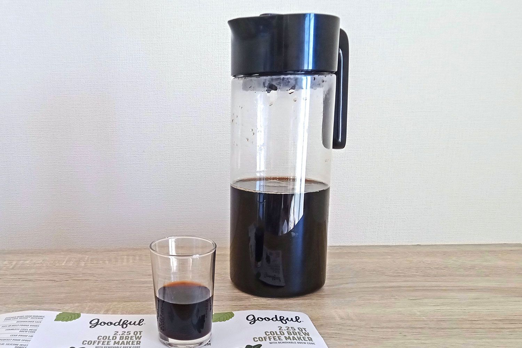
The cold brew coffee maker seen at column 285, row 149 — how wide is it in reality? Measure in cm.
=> 11.8 cm
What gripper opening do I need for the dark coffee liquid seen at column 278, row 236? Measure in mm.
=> 100 mm
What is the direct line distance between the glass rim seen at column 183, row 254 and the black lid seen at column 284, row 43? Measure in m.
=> 0.225 m
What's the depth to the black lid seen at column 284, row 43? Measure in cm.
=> 61.9 cm
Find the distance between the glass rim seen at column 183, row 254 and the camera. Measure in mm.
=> 601 mm
